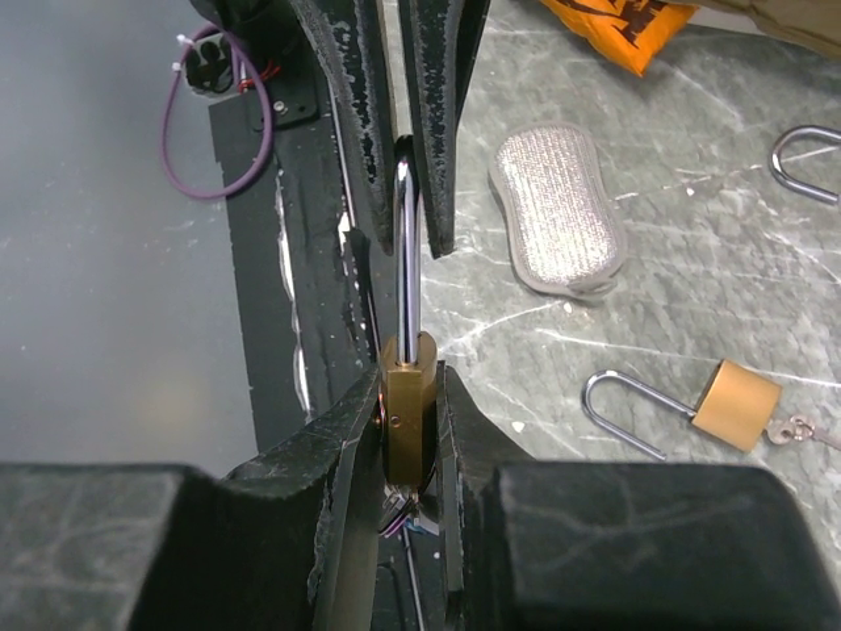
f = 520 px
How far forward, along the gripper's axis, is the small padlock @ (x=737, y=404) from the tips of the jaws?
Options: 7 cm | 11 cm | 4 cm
11 cm

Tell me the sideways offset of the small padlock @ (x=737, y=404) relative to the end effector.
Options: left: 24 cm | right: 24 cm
right: 24 cm

